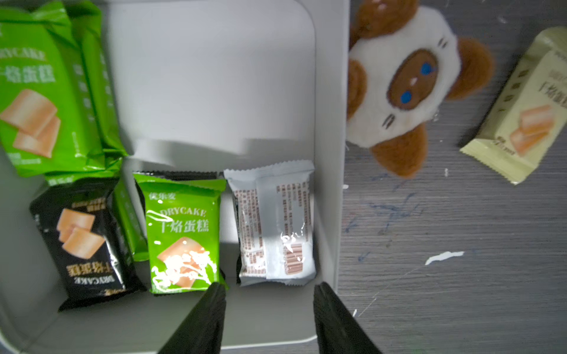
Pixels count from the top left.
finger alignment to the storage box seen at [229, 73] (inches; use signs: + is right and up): -1.2, 3.4
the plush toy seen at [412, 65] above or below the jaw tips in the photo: above
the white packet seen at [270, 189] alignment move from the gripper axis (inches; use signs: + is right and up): -0.2, 1.1
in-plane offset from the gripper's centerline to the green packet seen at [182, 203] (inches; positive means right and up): -2.2, 0.9
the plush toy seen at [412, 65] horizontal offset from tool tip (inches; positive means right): 2.7
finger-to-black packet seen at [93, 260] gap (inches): 4.5
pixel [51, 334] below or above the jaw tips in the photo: below
